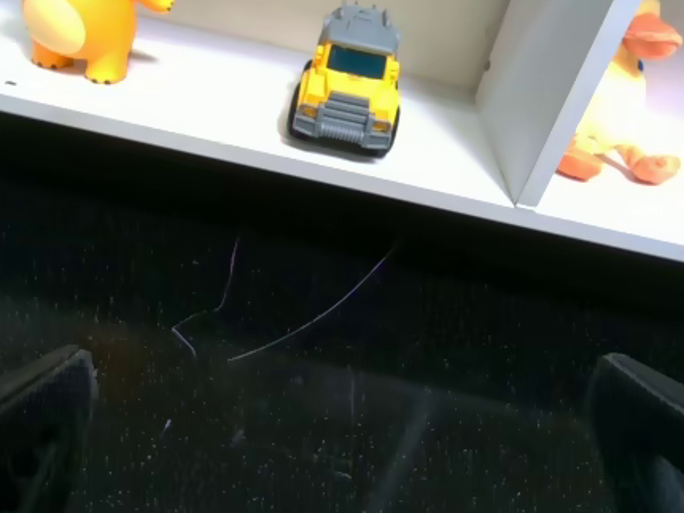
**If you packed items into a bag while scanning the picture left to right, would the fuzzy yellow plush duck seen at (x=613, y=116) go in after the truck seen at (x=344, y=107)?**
yes

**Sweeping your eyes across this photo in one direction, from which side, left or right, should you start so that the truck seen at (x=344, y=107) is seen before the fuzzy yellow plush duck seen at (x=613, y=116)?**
left

